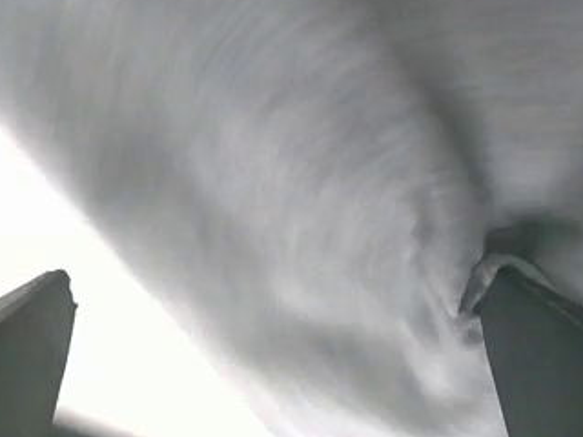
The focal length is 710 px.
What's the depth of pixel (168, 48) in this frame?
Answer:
I'd say 14 cm.
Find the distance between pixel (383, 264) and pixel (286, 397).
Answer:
7 cm
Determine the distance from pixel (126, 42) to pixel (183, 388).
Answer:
Just about 12 cm.
